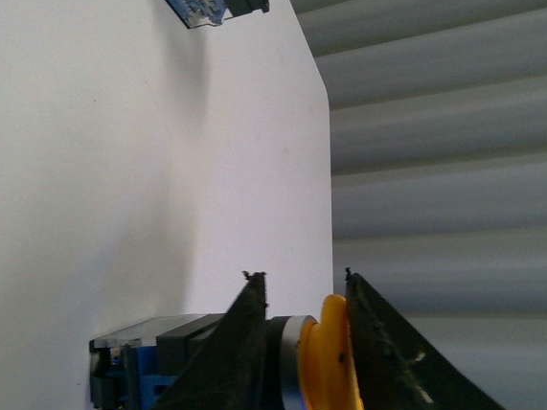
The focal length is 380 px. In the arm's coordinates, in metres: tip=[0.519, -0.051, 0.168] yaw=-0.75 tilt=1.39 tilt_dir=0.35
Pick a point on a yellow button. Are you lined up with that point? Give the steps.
Yellow button: at (329, 362)
Going straight down, the gripper lands at: (93, 305)
Gap right in the image ≈ -0.004 m
Gap up in the image ≈ -0.020 m
Image right, in the arm's axes = (cos(yaw), sin(yaw)) = (cos(-0.75), sin(-0.75)) = (0.732, -0.682)
Image up, in the arm's axes = (-sin(yaw), cos(yaw)) = (0.682, 0.732)
Move = gap right × image right + gap up × image up = -0.004 × (0.732, -0.682) + (-0.020) × (0.682, 0.732) = (-0.017, -0.012) m
New position = tip + move = (0.519, -0.051) + (-0.017, -0.012) = (0.502, -0.063) m
Length of the move = √((-0.017)² + (-0.012)²) = 0.021 m
Lined up (within 0.02 m)? 0.021 ≥ 0.02, so no
